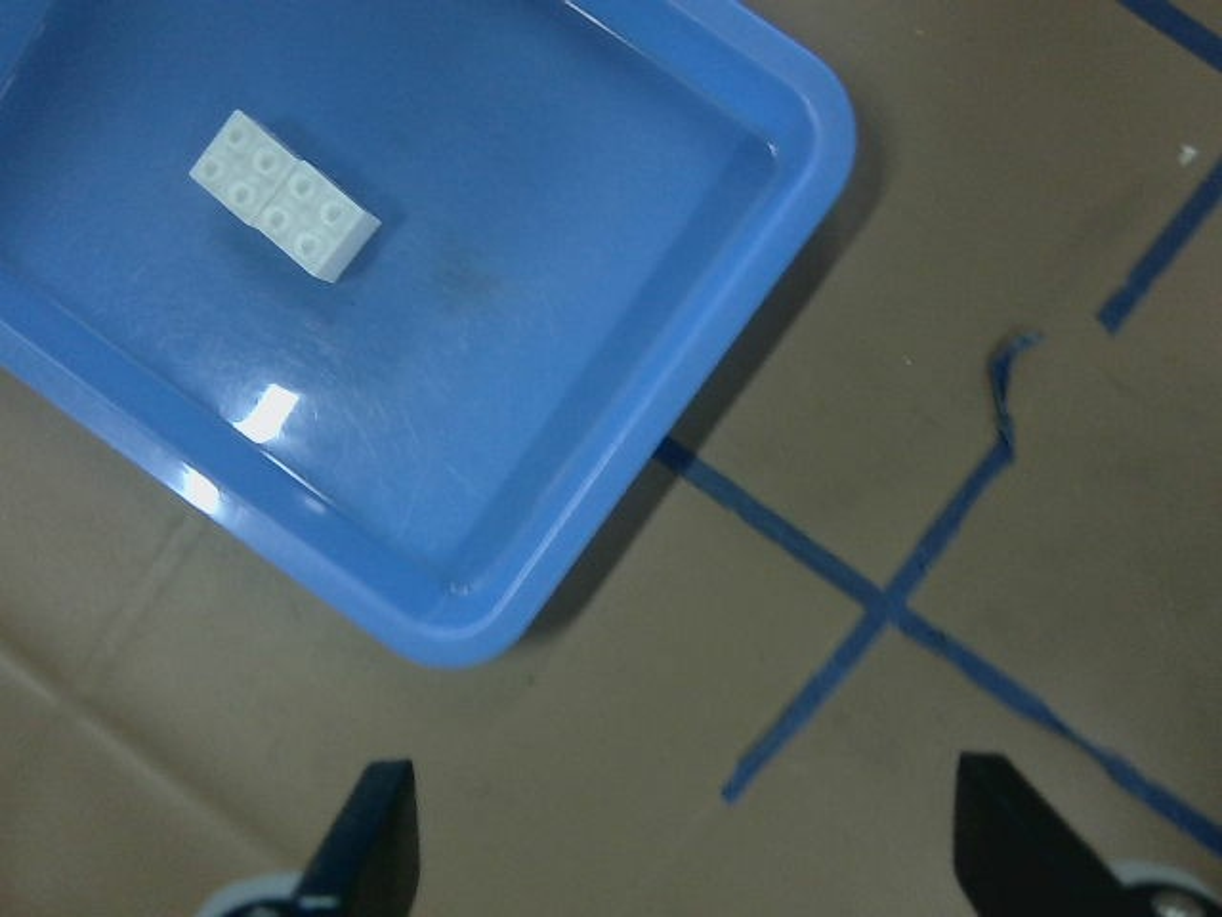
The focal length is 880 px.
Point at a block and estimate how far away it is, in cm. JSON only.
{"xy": [249, 170], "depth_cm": 34.1}
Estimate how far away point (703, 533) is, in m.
0.352
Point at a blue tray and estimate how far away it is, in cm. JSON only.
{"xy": [596, 176], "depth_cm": 34.8}
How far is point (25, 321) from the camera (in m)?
0.355
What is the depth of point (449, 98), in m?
0.352
